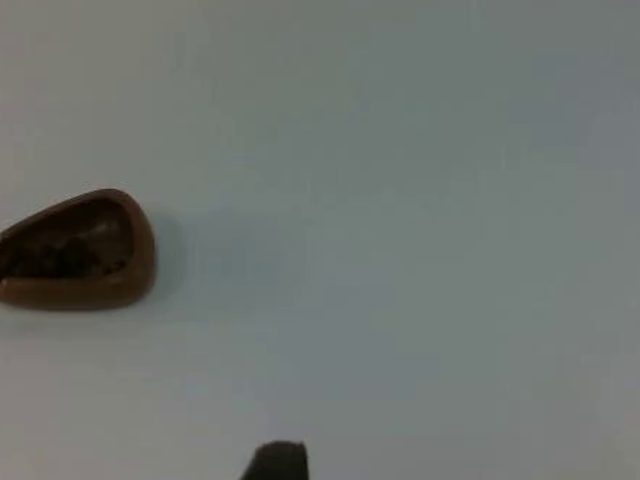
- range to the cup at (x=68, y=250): 51.0 centimetres.
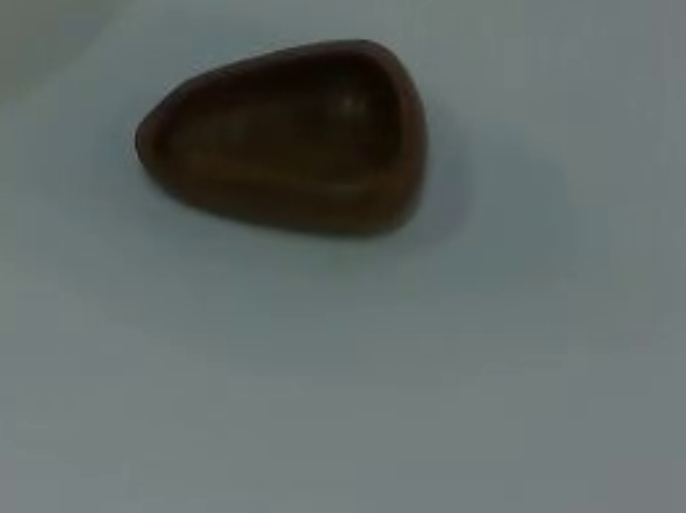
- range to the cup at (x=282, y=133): 53.7 centimetres.
